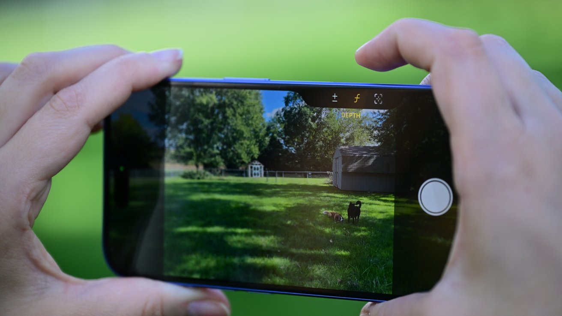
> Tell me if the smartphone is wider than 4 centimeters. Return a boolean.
true
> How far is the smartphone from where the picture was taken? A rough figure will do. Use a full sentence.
Relative to the camera, the smartphone sits at a depth of 17 centimeters.
